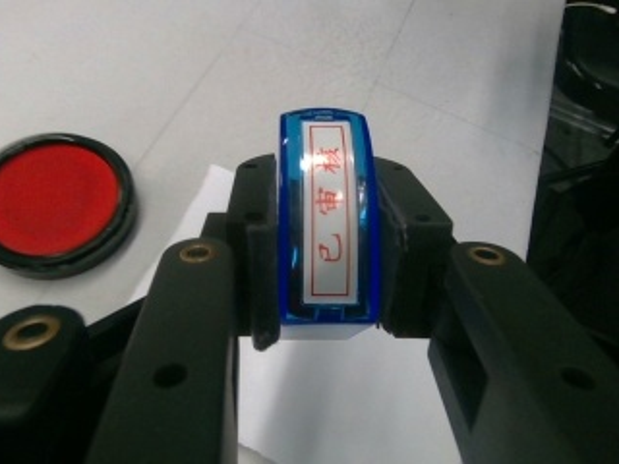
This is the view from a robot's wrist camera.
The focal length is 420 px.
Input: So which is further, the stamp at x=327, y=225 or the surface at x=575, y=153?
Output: The surface at x=575, y=153, I'd say.
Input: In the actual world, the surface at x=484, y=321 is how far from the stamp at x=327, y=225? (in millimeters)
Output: It's about 41 millimeters.
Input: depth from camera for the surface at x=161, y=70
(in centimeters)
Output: Its depth is about 23.3 centimeters.
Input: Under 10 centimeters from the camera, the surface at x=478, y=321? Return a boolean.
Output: true
